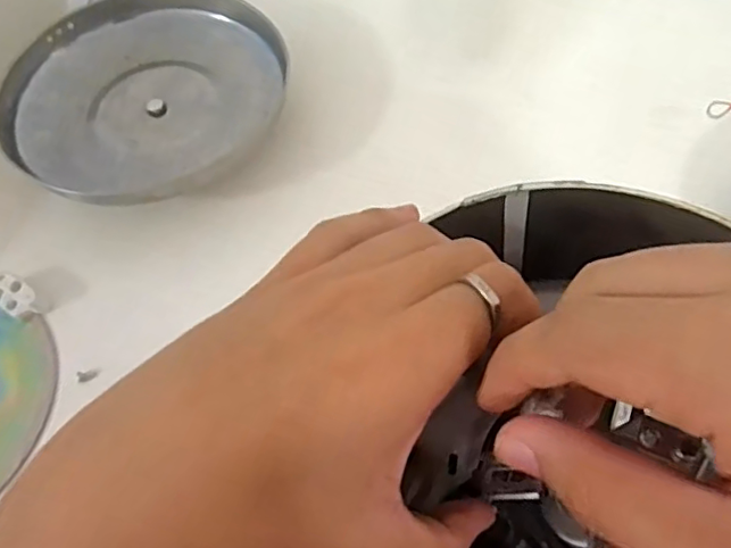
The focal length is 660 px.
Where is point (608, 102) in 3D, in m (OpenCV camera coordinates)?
(0.176, -0.123, 0.457)

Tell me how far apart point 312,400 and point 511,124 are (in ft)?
1.13

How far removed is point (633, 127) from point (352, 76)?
0.683 ft

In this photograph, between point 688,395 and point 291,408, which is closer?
point 688,395

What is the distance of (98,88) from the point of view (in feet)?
1.62

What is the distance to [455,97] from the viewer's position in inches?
19.03

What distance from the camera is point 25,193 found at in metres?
0.48

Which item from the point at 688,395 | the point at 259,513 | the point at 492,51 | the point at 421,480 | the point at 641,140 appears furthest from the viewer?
the point at 492,51

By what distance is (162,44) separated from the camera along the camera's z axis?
507 millimetres

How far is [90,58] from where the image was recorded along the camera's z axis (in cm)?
49.5

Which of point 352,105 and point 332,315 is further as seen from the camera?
point 352,105

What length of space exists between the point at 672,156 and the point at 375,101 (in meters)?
0.21

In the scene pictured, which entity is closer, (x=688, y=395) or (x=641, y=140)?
(x=688, y=395)

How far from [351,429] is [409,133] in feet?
1.07

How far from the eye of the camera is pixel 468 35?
51.3cm

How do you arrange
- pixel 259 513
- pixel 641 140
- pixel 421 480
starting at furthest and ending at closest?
pixel 641 140 → pixel 421 480 → pixel 259 513

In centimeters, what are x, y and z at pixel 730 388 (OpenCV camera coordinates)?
(6.5, 2.0, 11.2)

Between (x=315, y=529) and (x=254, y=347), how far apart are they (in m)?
0.05

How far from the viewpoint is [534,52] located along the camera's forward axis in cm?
49.5

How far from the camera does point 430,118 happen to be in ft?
1.56

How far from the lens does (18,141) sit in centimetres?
45.5

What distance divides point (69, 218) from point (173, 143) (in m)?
0.09

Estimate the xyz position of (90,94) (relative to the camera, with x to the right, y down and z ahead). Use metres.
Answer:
(-0.196, -0.130, 0.491)
